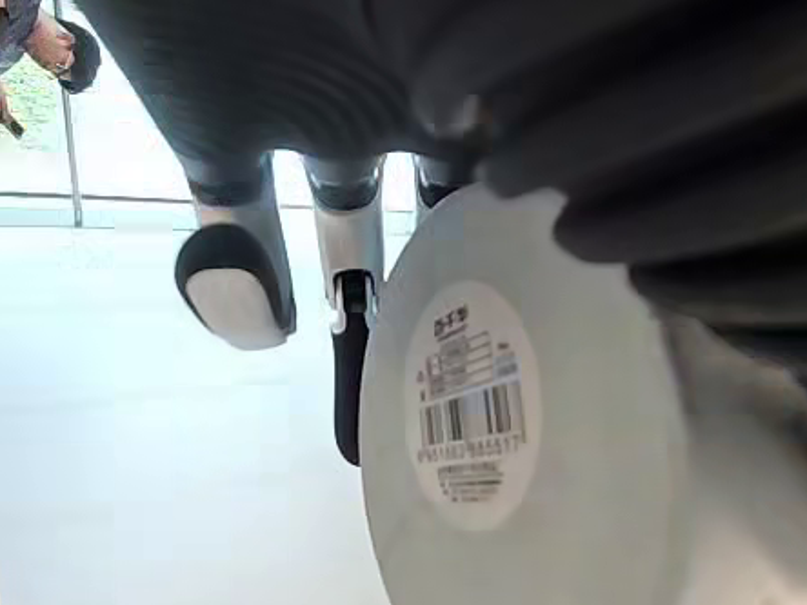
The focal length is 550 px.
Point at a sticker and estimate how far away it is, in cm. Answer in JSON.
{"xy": [471, 371], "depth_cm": 8.7}
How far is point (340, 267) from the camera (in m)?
0.160
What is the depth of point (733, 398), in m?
0.061
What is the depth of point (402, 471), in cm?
10.2
